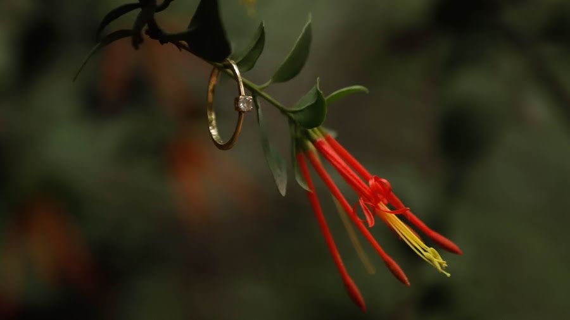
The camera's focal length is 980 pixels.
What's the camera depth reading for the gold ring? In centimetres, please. Maybe 21.7 cm.
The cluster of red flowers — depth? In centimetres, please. Approximately 22.7 cm.
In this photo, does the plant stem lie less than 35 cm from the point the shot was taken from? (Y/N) Y
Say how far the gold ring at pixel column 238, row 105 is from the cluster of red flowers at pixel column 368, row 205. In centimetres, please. I get 3.9 cm.
